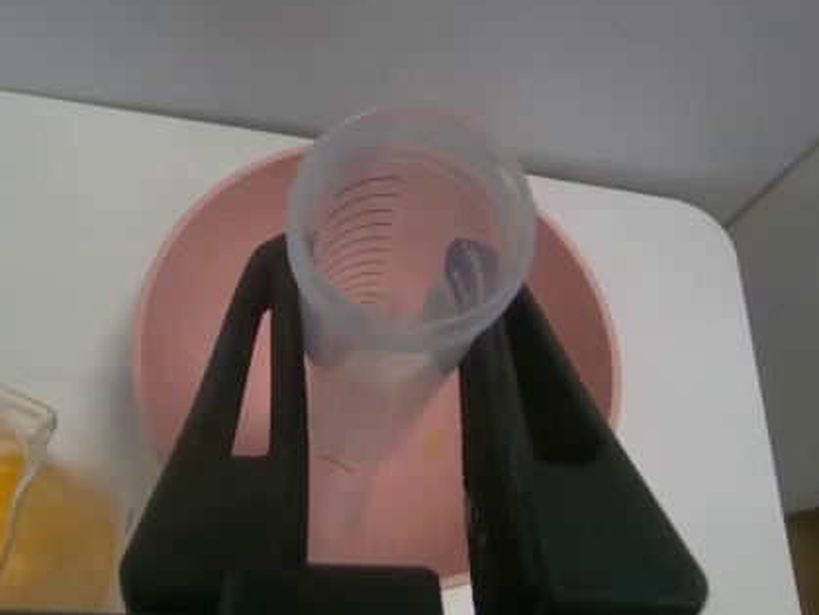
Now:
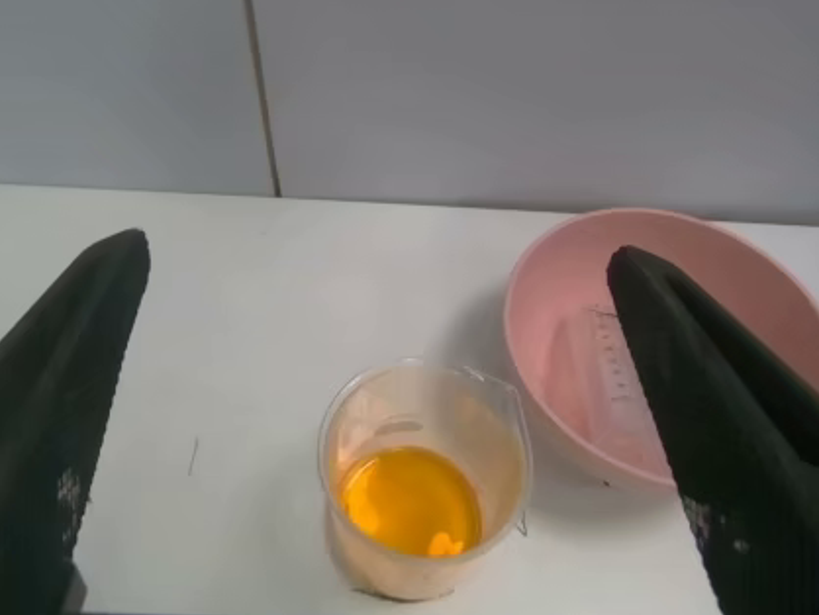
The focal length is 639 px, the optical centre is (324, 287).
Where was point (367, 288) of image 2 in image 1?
[61, 224]
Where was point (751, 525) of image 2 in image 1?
on the gripper
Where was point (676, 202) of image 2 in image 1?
[498, 148]
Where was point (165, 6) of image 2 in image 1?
out of view
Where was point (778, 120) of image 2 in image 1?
[622, 42]
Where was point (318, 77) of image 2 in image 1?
out of view
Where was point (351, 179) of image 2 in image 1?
[67, 71]
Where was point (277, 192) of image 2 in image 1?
out of view
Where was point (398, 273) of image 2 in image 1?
[111, 207]
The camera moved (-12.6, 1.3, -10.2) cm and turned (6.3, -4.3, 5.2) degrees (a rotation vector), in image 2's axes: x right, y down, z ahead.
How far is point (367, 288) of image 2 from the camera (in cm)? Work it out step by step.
Match in image 1: (61, 224)
Lens distortion: small
Corrected for the turn = (61, 224) rotated by (-6.3, 4.3, -5.2) degrees = (115, 316)
Shift in x = 115 − 367 = -252 px
Pixels from centre = 115 − 324 = -209 px
Depth = (focal length × move right − pixels from centre × move ahead) / shift = (639 × (-12.6) − (-209) × (-10.2)) / (-252) = (-8051.4 − 2131.8) / (-252) = -10183.2 / (-252) = 40.4 cm
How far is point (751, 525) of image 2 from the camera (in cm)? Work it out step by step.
Match in image 1: it moves with the camera, so can't triangulate
Estimated depth ≈ 8.0 cm
